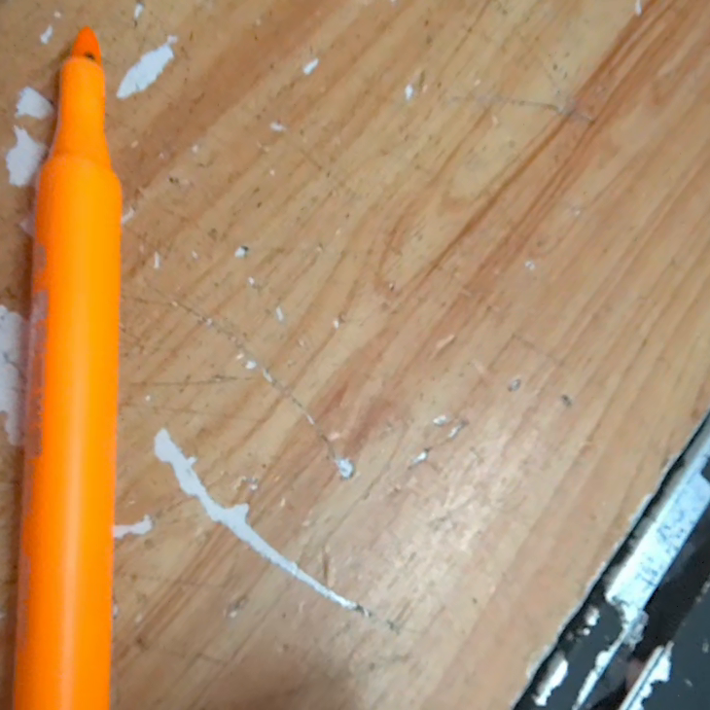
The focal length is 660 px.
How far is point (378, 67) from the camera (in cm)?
14.3
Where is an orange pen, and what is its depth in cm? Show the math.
Location: (62, 614)
Opposite edges: (28, 400), (117, 403)
Size in the image = √((117 - 28)² + (403 - 400)²) = 89 px
True size ≈ 1.5 cm
Distance = focal length · true size / size in the image = 660 · 1.5 / 89 = 11.1 cm
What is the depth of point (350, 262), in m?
0.138
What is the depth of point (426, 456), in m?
0.137
